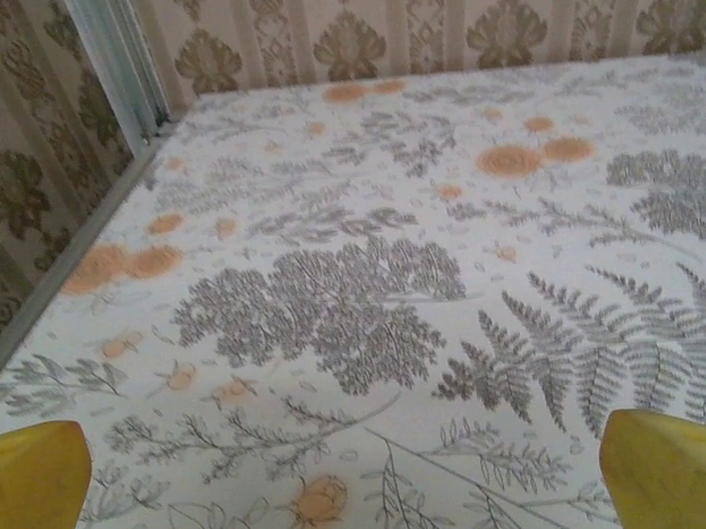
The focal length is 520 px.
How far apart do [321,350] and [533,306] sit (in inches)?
4.16

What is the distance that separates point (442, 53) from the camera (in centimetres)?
47.4

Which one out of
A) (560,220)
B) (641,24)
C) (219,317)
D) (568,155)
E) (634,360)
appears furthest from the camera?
(641,24)

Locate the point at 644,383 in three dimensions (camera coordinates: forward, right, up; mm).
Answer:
(217, 121, -49)

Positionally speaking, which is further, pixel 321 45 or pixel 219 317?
pixel 321 45

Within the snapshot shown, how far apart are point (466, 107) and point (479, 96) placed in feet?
0.069

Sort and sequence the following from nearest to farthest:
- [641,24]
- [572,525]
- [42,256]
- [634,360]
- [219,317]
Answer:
[572,525] → [634,360] → [219,317] → [42,256] → [641,24]

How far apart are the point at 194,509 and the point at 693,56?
0.499 metres

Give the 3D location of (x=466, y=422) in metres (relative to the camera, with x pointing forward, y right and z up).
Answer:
(0.213, 0.046, -0.065)

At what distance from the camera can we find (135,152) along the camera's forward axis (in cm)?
52.1

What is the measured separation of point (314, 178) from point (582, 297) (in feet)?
0.632

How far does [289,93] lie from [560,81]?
0.238m

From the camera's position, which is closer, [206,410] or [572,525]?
[572,525]

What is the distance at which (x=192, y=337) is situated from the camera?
0.873 ft

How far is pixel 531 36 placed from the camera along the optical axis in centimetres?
45.7

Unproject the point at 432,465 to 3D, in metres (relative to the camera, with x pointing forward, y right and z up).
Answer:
(0.202, 0.031, -0.078)

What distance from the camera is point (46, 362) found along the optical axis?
0.868 ft

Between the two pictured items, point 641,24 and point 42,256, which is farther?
point 641,24

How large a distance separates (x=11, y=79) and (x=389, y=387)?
364mm

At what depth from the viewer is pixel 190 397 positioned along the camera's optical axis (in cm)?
23.8

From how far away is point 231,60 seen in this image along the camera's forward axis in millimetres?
496

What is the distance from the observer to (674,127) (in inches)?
14.06

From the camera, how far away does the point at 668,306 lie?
0.803 ft
